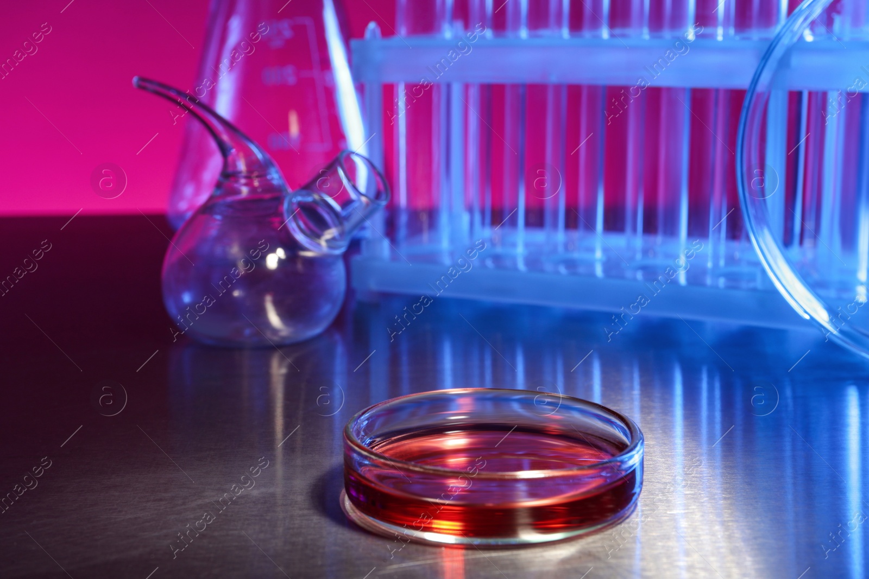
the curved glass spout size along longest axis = 8 cm.
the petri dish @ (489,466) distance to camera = 45 cm.
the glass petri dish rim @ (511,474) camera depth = 40 cm.
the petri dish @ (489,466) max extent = 9 cm.
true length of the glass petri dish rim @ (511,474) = 9 cm.
